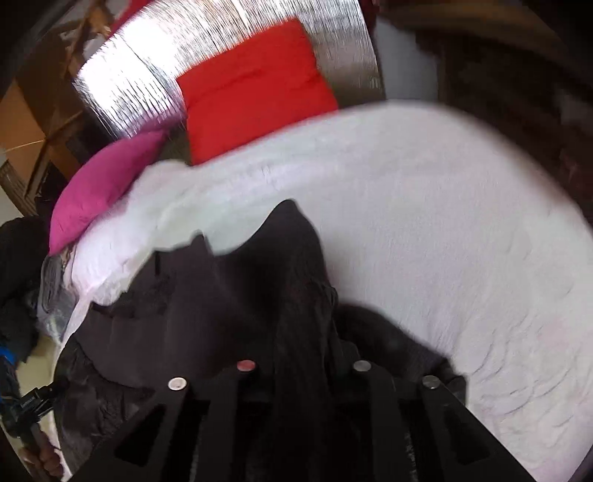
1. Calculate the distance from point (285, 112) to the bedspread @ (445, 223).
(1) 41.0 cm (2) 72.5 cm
(1)
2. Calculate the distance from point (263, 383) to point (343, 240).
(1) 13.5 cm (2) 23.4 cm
(1)
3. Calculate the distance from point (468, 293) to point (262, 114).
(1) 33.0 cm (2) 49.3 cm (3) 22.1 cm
(2)
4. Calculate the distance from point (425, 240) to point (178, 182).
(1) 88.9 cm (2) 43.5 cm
(2)
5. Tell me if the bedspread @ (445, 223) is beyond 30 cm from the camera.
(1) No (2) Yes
(1)
